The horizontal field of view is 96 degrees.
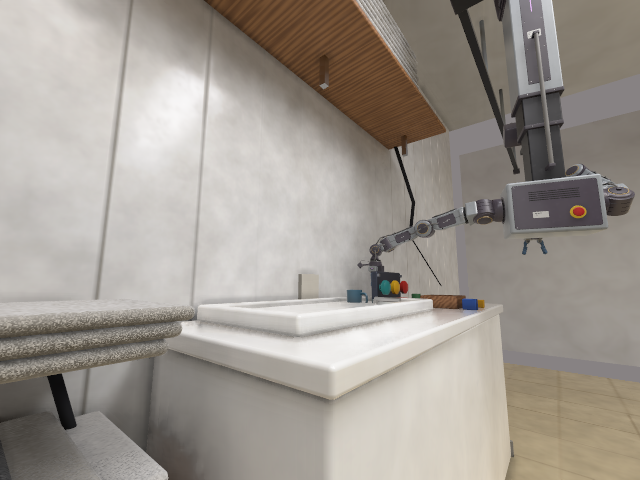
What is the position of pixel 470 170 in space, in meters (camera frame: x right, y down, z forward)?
(2.560, -1.182, 4.924)

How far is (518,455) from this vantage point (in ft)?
5.44

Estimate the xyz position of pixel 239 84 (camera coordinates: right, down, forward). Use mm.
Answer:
(-318, -613, 1142)

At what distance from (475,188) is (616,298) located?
7.536 ft

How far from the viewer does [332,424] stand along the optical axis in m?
0.44

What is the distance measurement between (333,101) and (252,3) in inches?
25.93

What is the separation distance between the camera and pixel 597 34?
2.32m

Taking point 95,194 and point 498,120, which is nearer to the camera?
point 95,194

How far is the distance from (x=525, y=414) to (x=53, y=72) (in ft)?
10.36

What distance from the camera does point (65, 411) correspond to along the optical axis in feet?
1.95

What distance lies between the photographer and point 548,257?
413.1cm

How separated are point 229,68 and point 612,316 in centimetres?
505.4

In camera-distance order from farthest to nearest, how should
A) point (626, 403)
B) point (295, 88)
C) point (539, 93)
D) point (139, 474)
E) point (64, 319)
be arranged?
point (626, 403), point (295, 88), point (539, 93), point (139, 474), point (64, 319)

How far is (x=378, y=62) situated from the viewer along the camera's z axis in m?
1.34

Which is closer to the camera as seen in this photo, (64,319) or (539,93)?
(64,319)

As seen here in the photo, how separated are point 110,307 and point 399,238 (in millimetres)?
1267

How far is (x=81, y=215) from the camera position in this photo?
0.72m

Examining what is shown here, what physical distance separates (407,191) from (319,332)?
200.3 cm

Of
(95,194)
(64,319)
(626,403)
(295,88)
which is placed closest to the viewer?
(64,319)

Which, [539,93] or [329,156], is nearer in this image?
[539,93]

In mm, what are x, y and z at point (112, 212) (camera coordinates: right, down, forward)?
(-552, -73, 770)

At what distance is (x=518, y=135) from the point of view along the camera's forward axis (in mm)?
1276

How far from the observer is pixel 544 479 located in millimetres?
1455
